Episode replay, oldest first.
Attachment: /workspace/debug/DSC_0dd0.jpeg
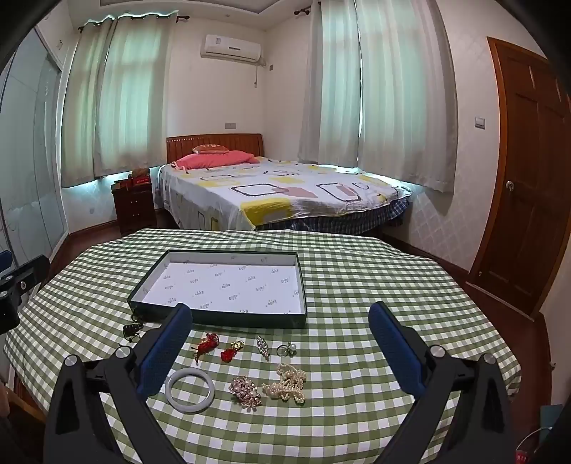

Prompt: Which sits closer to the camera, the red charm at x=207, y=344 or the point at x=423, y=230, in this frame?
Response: The red charm at x=207, y=344.

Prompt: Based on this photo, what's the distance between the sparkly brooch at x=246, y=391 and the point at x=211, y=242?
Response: 479 millimetres.

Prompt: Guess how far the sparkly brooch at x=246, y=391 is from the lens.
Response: 230 millimetres.

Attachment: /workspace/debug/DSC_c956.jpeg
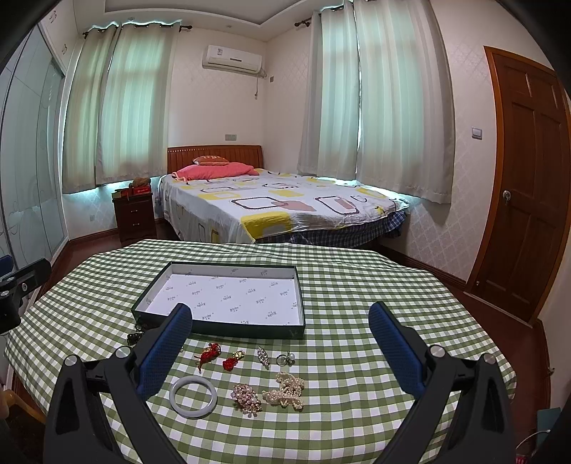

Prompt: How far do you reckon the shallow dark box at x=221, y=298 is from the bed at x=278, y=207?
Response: 591 millimetres.

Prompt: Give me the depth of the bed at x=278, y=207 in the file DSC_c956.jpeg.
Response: 963 millimetres.

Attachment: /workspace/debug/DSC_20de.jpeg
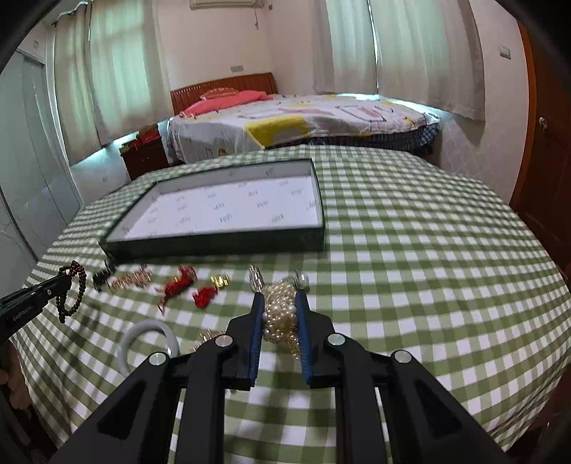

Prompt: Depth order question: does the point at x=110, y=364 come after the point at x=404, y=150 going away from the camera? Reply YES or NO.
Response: NO.

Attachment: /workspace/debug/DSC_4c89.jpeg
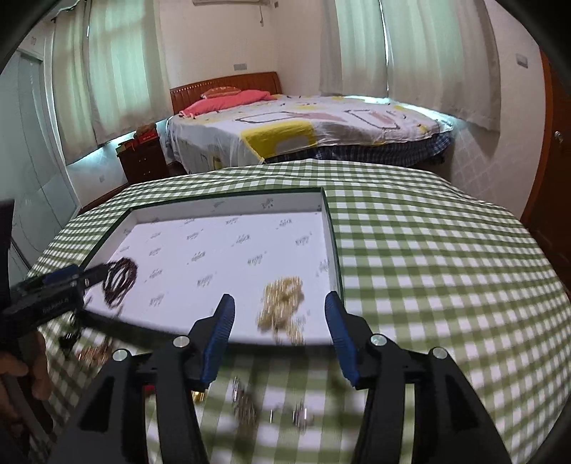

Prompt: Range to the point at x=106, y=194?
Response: 1933 millimetres.

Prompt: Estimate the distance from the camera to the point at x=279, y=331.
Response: 172 millimetres.

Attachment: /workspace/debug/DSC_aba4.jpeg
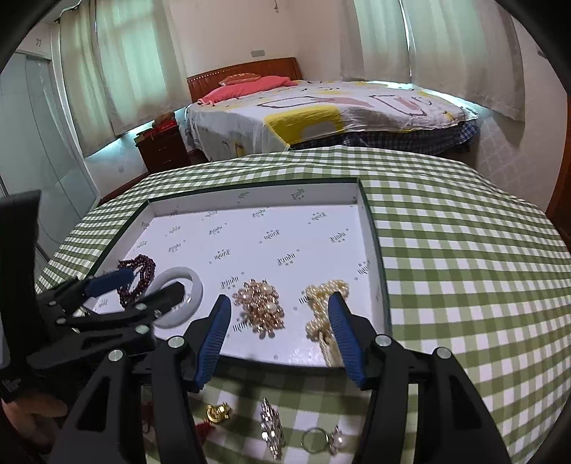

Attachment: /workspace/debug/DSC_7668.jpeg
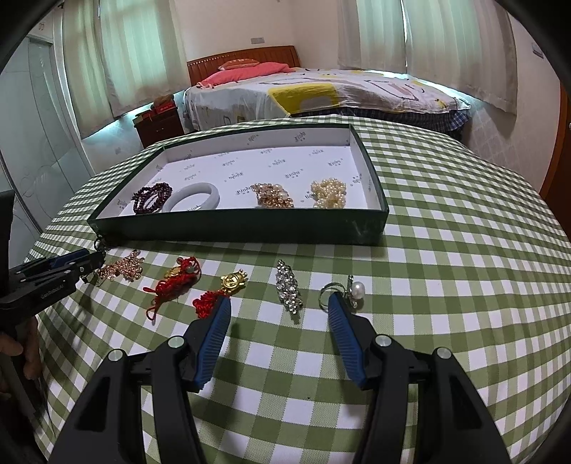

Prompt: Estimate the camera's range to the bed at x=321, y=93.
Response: 515 millimetres.

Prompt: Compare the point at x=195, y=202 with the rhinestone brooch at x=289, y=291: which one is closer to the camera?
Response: The rhinestone brooch at x=289, y=291.

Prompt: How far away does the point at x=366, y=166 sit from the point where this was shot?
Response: 197 millimetres.

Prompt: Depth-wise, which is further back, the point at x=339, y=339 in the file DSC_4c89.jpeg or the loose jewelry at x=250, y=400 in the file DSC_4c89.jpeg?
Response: The loose jewelry at x=250, y=400 in the file DSC_4c89.jpeg.

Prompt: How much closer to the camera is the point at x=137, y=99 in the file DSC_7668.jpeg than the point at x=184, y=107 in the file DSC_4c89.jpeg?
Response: 351 millimetres.

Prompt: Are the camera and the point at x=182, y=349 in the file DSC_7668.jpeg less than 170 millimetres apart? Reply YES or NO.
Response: YES.

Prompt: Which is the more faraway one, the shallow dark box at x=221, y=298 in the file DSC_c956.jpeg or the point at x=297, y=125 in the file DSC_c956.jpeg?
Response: The point at x=297, y=125 in the file DSC_c956.jpeg.

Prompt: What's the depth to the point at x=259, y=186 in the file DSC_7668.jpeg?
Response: 219 millimetres.

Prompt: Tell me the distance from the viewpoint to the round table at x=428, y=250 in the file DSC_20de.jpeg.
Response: 215 millimetres.

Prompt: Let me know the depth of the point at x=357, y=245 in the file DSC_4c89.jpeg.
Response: 244 millimetres.

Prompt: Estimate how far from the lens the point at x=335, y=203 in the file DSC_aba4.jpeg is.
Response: 267 millimetres.

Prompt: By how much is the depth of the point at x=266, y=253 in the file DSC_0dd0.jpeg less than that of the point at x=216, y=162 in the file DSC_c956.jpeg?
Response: 1815 millimetres.

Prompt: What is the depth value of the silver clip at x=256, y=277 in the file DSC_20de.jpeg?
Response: 215 millimetres.

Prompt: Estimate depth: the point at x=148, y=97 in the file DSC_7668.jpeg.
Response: 1627 millimetres.

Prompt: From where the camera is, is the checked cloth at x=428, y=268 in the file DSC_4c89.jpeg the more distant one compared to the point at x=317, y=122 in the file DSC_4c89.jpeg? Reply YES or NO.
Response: NO.

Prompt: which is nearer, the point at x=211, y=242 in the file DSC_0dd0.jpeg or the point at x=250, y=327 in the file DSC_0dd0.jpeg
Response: The point at x=250, y=327 in the file DSC_0dd0.jpeg.

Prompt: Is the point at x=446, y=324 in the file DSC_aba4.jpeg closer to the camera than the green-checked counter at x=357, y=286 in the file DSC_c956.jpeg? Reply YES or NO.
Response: YES.

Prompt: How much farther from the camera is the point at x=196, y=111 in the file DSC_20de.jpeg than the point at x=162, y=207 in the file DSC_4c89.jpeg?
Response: 1458 millimetres.

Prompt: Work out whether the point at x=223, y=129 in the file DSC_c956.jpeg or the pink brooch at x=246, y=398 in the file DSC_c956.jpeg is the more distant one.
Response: The point at x=223, y=129 in the file DSC_c956.jpeg.

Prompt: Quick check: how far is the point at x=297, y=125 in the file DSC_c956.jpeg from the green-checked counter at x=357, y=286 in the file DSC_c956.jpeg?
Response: 2437 millimetres.

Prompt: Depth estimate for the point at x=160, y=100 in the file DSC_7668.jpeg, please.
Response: 1605 millimetres.

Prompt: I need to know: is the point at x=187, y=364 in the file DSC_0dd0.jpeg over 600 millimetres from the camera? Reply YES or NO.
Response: NO.

